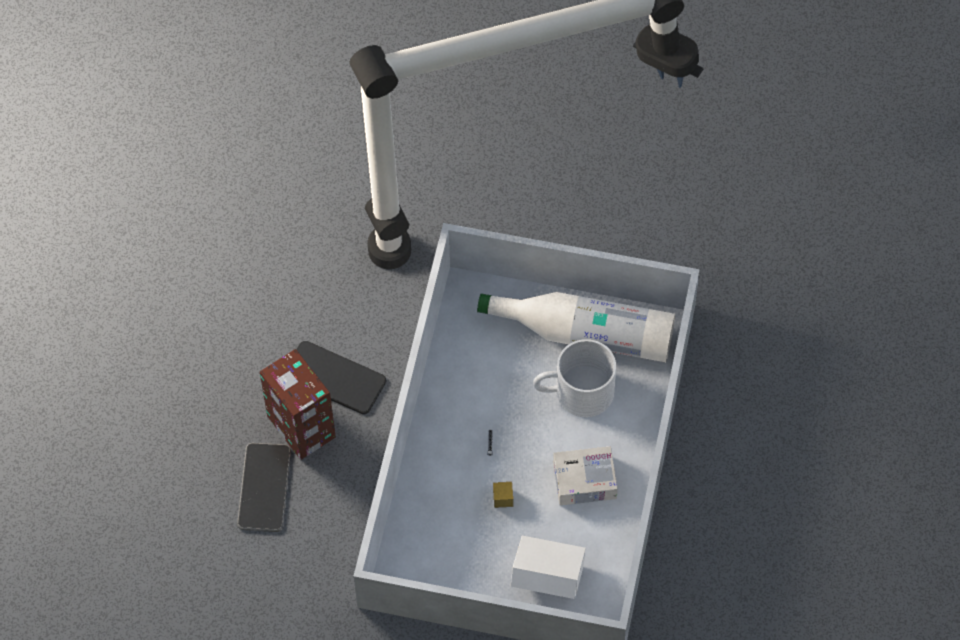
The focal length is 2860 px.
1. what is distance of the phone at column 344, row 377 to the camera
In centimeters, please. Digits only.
440
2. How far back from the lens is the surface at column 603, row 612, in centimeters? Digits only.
422
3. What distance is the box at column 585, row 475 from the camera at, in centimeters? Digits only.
429
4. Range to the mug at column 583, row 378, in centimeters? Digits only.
440
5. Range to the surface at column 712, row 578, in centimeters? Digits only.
425
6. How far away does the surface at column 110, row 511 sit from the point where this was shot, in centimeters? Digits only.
431
